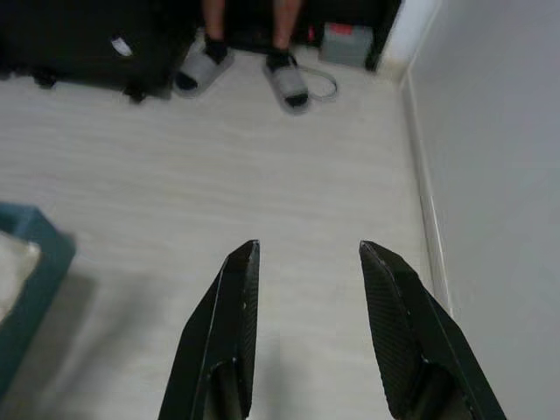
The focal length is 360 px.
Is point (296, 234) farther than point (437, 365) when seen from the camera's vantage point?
Yes

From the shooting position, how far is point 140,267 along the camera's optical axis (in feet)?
2.754

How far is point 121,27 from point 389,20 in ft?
2.675

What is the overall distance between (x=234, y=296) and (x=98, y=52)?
1.113 m

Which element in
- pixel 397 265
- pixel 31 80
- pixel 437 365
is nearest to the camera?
pixel 437 365

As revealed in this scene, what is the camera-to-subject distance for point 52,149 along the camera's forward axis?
0.981 metres

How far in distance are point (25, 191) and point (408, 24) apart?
1.226m

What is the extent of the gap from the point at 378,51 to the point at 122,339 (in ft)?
3.871

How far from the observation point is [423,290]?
3.24 inches

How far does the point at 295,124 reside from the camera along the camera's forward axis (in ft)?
3.737

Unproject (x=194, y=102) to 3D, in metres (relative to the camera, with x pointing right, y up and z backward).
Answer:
(-0.276, 0.335, -1.146)

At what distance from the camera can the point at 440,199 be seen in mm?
899

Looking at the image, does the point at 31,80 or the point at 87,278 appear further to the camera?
the point at 31,80

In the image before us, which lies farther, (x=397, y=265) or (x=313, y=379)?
(x=313, y=379)

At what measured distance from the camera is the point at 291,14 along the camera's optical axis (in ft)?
3.468

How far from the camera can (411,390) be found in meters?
0.073

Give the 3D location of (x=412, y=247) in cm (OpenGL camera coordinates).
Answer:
(34.5, -10.4, -93.5)

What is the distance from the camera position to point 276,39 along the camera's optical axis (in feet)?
3.718

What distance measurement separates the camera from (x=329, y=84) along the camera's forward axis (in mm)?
1270

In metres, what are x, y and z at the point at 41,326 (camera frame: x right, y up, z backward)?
(-0.513, -0.256, -0.767)

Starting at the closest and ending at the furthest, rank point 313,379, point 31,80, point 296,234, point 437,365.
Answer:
point 437,365, point 313,379, point 296,234, point 31,80

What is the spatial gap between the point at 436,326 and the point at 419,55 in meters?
1.280

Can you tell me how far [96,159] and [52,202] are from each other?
0.523ft
